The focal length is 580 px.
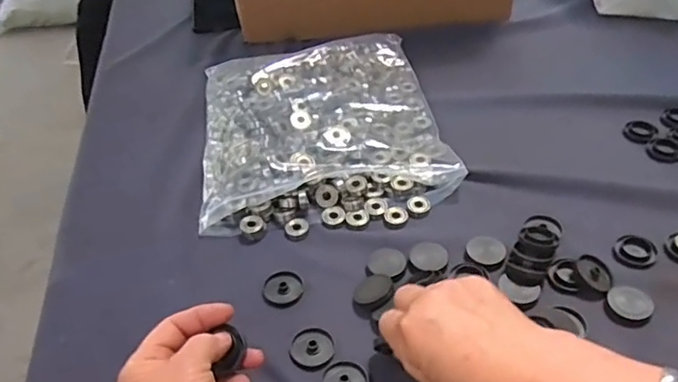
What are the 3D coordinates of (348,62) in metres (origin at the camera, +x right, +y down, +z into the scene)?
(0.012, -0.156, 0.703)

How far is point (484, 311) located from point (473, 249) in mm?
152

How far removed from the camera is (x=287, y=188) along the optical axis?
551 mm

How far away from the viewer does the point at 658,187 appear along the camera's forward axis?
54.8cm

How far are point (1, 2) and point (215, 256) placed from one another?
96.40 inches

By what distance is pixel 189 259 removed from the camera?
51.2 cm

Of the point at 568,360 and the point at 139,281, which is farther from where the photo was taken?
the point at 139,281

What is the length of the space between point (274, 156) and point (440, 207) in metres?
0.173

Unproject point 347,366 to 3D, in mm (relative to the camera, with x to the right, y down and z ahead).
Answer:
(6, 127, 419)

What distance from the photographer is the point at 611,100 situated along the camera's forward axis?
2.156 ft

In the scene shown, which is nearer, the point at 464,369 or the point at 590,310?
the point at 464,369

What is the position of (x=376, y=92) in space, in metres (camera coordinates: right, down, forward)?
(0.044, -0.114, 0.670)

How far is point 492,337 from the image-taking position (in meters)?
0.331

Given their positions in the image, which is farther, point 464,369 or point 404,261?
point 404,261

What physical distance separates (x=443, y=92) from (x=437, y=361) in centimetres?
41.8

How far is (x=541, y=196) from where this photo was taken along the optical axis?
1.794 feet

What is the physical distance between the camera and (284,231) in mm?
536

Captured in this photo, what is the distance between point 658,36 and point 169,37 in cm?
69.8

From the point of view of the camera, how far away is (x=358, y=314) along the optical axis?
45.9cm

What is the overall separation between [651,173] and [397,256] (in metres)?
0.274

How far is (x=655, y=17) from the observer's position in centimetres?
81.3

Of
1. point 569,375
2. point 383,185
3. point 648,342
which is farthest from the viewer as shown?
point 383,185

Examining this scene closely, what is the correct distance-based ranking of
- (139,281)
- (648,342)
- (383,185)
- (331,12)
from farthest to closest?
(331,12) → (383,185) → (139,281) → (648,342)
